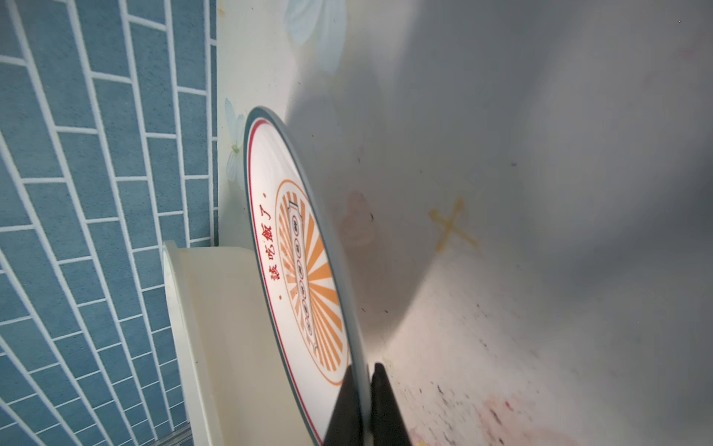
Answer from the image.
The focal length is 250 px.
Which is further off, the point at 623,424 or the point at 95,285?
1) the point at 623,424
2) the point at 95,285
2
How far is the point at 175,125 from me, looking through this camera?
1) 61.0 inches
2) 14.5 inches
3) 23.4 inches
4) 37.8 inches
2
Is the point at 179,174 further back in the scene than the point at 633,398?
1) No
2) Yes
2
How far away from the viewer does the point at 510,34 sit?
1) 3.5 inches
2) 5.7 inches
3) 2.1 inches
4) 9.3 inches
1
Checking: how far is the point at 648,177 from my camera right now?
1) 25.3 inches
2) 2.7 inches
3) 5.7 inches
4) 12.0 inches
2
Calculate the distance from the point at 623,424 to the point at 95,285.
1) 24.9 inches
2) 46.2 inches
1
